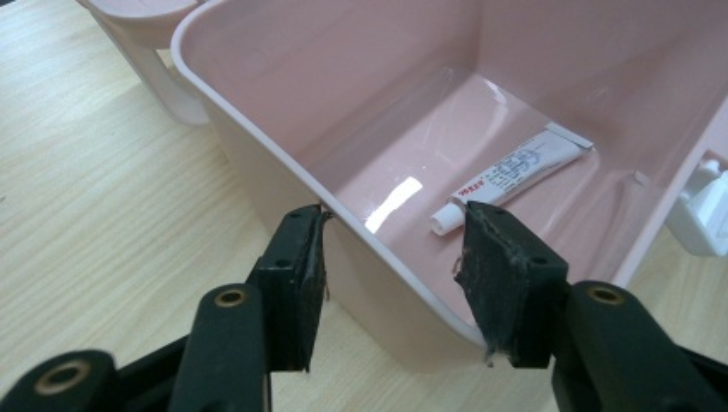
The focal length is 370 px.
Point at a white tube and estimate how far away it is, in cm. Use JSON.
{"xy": [557, 145], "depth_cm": 24.6}
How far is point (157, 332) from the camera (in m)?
0.200
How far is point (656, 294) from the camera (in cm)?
21.6
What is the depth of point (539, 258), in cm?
7.0
